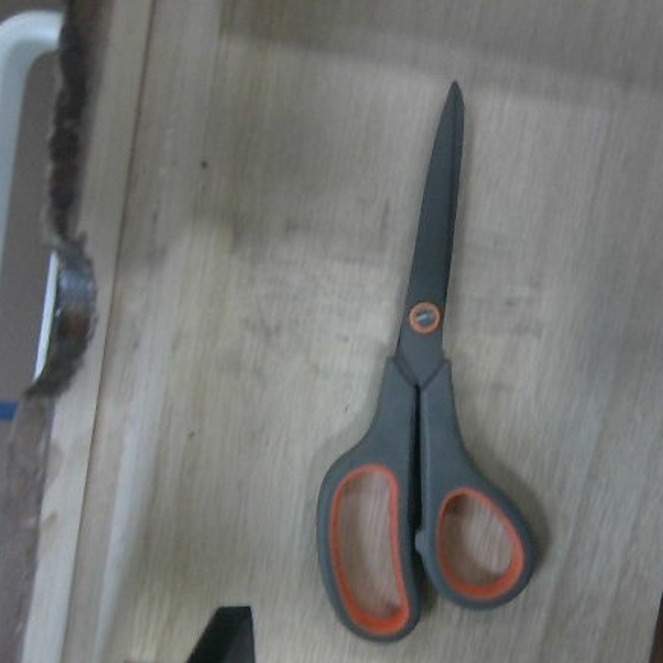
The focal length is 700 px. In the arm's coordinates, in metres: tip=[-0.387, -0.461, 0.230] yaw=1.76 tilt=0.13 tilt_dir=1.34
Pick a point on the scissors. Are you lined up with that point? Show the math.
Scissors: pixel (411, 455)
Where the gripper would land: (411, 482)
Error right in the picture ≈ 0.001 m
Error up in the picture ≈ 0.009 m
Picture right, in the arm's axes = (cos(yaw), sin(yaw)) = (cos(1.76), sin(1.76)) = (-0.188, 0.982)
Picture up, in the arm's axes = (-sin(yaw), cos(yaw)) = (-0.982, -0.188)
Move = error right * picture right + error up * picture up = 0.001 * (-0.188, 0.982) + 0.009 * (-0.982, -0.188) = (-0.009, -0.001) m
Target = tip + move = (-0.387, -0.461) + (-0.009, -0.001) = (-0.396, -0.462) m
Distance to move = sqrt((-0.009)^2 + (-0.001)^2) = 0.009 m
Lined up (within 0.02 m)? 0.009 < 0.02, so yes
